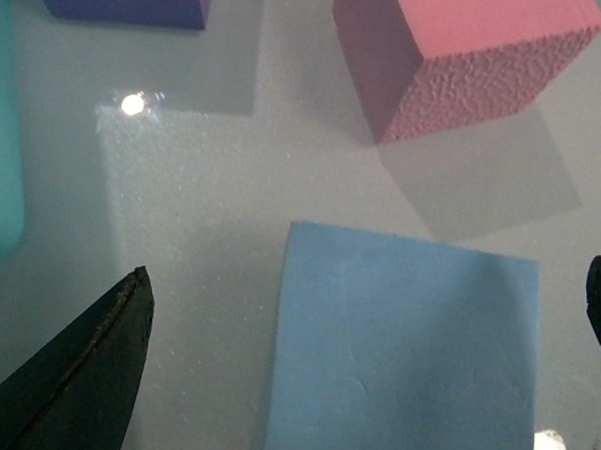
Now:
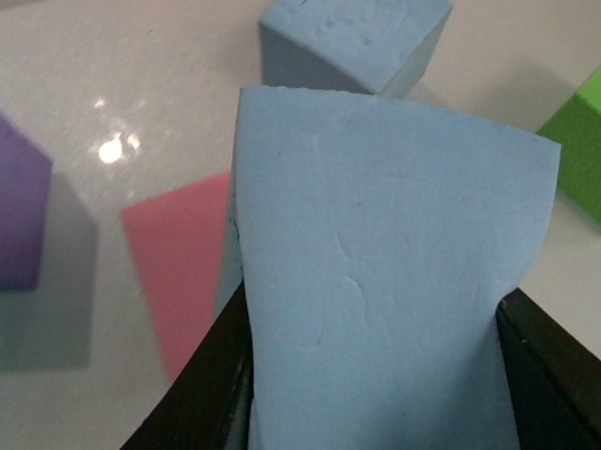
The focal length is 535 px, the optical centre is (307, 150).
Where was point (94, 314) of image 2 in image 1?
[261, 66]
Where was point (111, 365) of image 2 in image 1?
[279, 115]
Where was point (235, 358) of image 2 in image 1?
on the gripper
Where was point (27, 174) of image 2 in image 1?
out of view
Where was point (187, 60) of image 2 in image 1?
out of view
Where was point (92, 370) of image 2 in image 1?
[259, 117]
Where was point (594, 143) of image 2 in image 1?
out of view
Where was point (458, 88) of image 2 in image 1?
out of view
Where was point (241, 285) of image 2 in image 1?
on the gripper
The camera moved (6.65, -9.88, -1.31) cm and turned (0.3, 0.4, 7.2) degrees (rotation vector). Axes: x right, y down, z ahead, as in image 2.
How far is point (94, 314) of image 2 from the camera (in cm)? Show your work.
Match in image 1: (261, 66)
Lens distortion: small
Without the rotation = (261, 66) rotated by (-0.3, -0.4, -7.2) degrees = (247, 75)
Shift in y = 75 − 314 = -239 px
Pixels from centre = 75 − 150 = -75 px
Depth = (focal length × move down − pixels from centre × move ahead) / shift = (535 × (-9.88) − (-75) × (-1.31)) / (-239) = (-5285.8 − 98.25) / (-239) = -5384.05 / (-239) = 22.5 cm
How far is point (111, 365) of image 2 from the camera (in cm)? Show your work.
Match in image 1: (279, 115)
Lens distortion: small
Without the rotation = (279, 115) rotated by (-0.3, -0.4, -7.2) degrees = (271, 122)
Shift in y = 122 − 365 = -243 px
Pixels from centre = 122 − 150 = -28 px
Depth = (focal length × move down − pixels from centre × move ahead) / shift = (535 × (-9.88) − (-28) × (-1.31)) / (-243) = (-5285.8 − 36.68) / (-243) = -5322.48 / (-243) = 21.9 cm
